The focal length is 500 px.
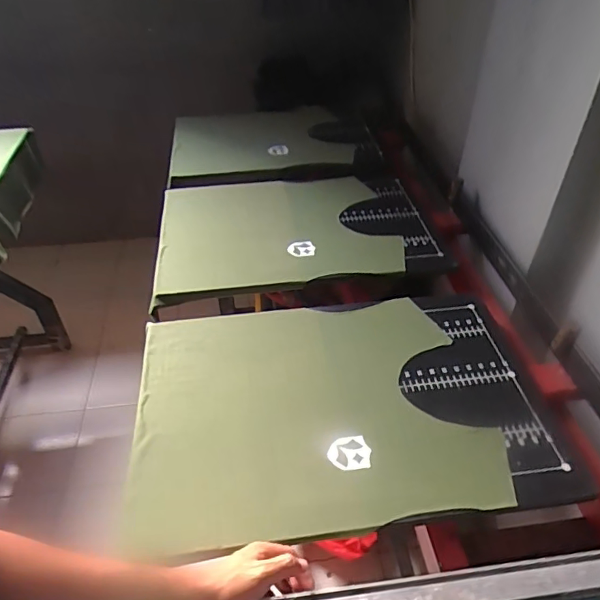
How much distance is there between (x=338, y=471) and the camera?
0.646 meters

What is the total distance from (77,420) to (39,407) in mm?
130

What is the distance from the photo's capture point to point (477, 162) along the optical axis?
1.089m

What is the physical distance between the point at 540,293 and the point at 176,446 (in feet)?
2.283

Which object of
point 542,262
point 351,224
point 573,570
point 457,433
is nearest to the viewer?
point 573,570

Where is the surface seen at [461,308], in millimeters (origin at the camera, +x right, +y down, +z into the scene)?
(282, 14, 865)

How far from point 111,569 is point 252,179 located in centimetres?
94.4

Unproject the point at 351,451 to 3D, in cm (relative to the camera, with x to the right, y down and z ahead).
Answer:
(7.0, 20.3, 66.5)

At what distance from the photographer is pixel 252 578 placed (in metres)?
0.476

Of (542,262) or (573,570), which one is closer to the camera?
(573,570)

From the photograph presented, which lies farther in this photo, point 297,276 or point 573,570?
point 297,276

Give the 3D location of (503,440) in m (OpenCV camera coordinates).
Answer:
(0.275, 0.190, 0.669)

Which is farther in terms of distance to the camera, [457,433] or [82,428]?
[82,428]

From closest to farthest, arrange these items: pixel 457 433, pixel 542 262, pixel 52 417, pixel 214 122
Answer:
pixel 457 433 < pixel 542 262 < pixel 214 122 < pixel 52 417

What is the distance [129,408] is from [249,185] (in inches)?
36.05

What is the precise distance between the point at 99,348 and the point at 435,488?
1517 millimetres

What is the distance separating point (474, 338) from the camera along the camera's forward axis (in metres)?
0.821

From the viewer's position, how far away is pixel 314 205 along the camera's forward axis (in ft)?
3.649

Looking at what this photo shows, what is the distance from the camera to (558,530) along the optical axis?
0.701 meters

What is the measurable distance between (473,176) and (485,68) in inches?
9.05

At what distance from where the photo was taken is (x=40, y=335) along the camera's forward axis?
1750mm

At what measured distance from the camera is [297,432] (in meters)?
0.688

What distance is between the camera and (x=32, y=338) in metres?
1.750
